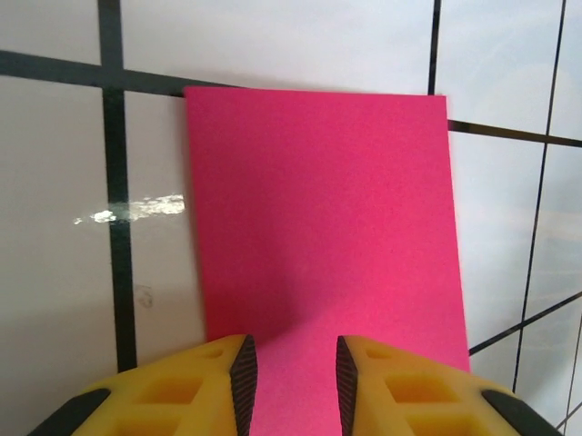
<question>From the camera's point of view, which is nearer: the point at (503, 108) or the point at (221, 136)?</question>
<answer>the point at (221, 136)</answer>
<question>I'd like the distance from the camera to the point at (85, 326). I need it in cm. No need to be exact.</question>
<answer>7cm</answer>
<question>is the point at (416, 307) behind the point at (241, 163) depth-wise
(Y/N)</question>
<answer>Y</answer>
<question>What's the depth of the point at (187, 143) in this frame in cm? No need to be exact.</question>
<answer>8cm</answer>
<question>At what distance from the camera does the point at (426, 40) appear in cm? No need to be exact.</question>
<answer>12cm</answer>
